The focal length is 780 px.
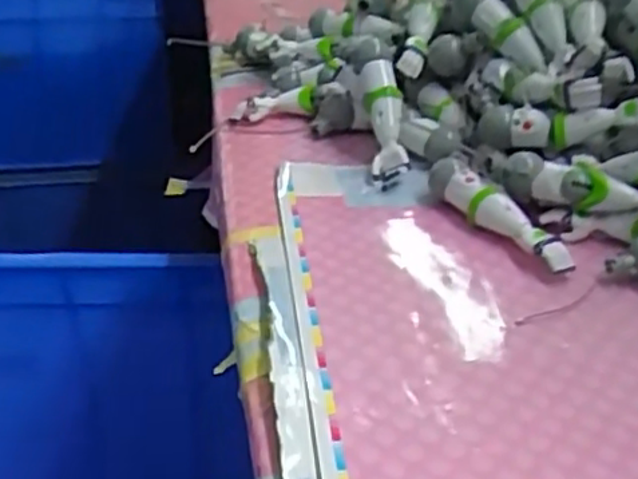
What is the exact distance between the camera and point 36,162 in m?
1.458

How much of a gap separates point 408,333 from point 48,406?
1.677 feet

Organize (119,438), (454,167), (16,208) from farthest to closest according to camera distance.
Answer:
(16,208)
(119,438)
(454,167)

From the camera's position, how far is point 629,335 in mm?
492

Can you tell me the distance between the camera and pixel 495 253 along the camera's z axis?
57.3 cm

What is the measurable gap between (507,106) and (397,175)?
107mm

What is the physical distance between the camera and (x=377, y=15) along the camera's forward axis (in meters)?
0.795

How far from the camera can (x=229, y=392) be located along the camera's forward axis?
33.35 inches

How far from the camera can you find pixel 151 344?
80.7cm

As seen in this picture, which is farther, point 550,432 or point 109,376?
point 109,376

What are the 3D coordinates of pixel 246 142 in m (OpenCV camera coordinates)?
(-0.067, -0.090, 0.728)

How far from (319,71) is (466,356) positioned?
0.377 m

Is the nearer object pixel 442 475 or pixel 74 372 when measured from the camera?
pixel 442 475

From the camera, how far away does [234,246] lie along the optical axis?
57.4cm

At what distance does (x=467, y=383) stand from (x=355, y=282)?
11.5cm

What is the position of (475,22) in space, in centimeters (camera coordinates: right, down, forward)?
(13.9, -19.3, 68.9)

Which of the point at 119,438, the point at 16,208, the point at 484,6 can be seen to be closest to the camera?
the point at 484,6

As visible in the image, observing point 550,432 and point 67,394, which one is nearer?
point 550,432

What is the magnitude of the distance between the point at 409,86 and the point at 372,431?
0.382 meters

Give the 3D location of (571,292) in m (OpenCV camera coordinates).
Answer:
(0.175, 0.036, 0.533)

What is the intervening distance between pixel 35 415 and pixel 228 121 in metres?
0.386

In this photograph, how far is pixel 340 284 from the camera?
0.537 meters

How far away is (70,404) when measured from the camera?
84.8 cm
